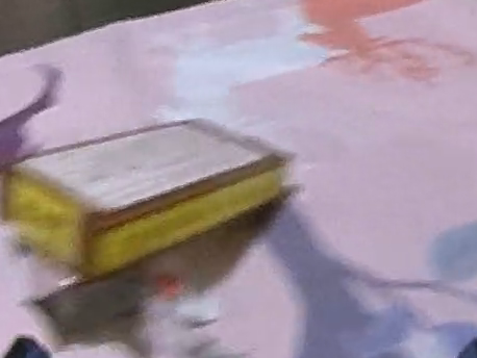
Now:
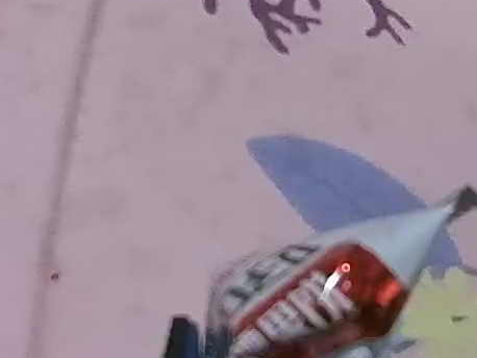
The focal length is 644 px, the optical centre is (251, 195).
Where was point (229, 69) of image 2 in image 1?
out of view
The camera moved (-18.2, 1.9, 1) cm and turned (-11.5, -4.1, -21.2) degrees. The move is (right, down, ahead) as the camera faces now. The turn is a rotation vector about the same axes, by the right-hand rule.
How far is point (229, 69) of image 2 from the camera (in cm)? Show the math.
In image 1: out of view, so can't triangulate
Depth: about 21.5 cm
